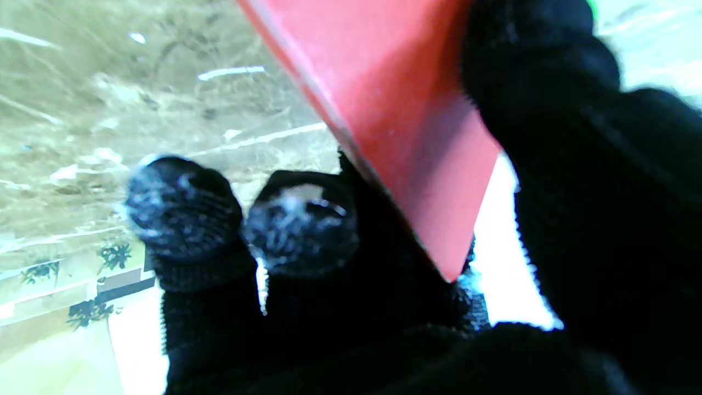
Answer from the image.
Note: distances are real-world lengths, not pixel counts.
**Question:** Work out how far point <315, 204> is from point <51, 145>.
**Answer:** 16.6cm.

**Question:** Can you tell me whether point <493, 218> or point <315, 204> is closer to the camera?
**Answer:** Point <315, 204>.

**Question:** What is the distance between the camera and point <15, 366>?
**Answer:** 27.0cm.

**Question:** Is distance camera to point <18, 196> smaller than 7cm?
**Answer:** No.

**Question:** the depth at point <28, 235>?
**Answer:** 25.0cm.

